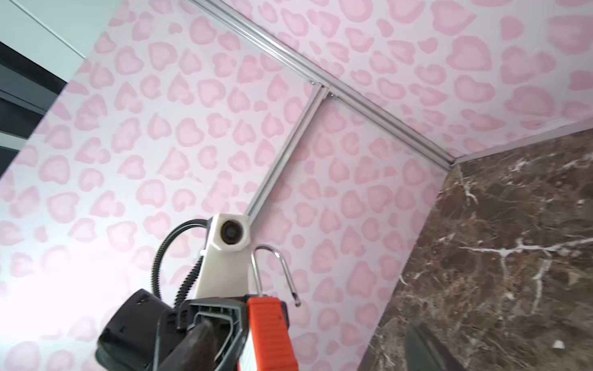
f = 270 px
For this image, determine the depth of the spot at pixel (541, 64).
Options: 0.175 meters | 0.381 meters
0.381 meters
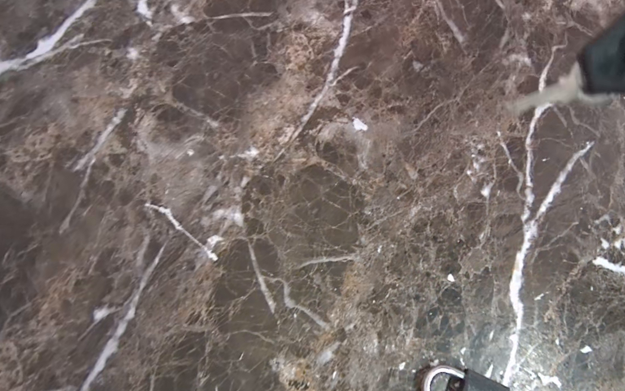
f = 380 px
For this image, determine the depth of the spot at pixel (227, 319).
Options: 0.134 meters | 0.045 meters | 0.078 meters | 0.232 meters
0.232 meters
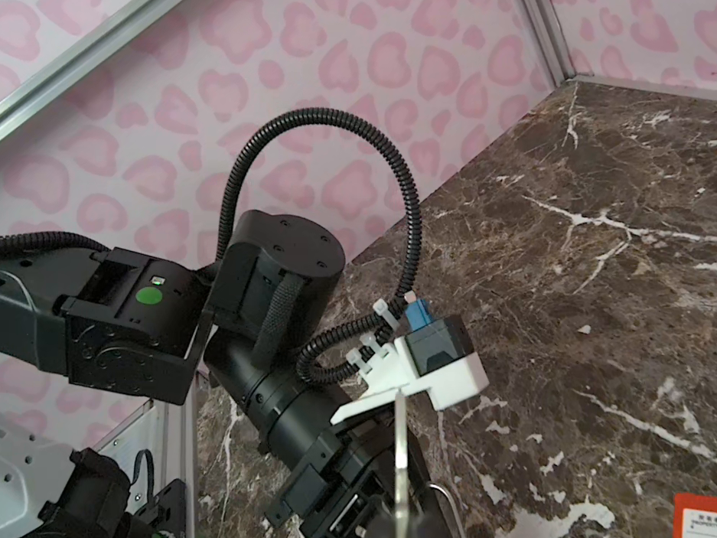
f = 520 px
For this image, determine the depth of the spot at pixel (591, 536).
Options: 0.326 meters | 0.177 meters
0.326 meters
